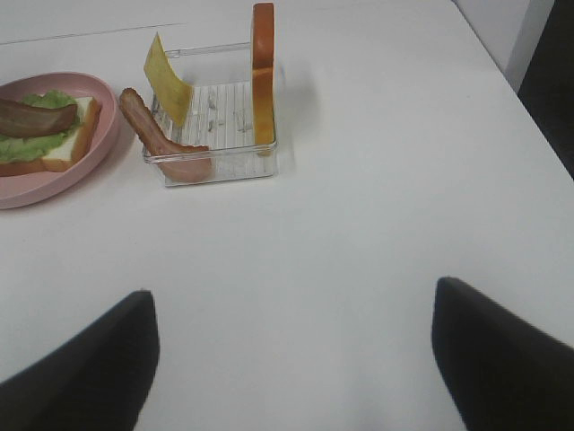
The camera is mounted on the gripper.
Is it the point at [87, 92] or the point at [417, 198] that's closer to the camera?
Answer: the point at [417, 198]
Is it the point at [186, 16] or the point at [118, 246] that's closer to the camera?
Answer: the point at [118, 246]
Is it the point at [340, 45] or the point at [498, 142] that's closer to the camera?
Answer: the point at [498, 142]
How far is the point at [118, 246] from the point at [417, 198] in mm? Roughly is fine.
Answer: 288 millimetres
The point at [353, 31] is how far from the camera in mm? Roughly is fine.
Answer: 635 millimetres
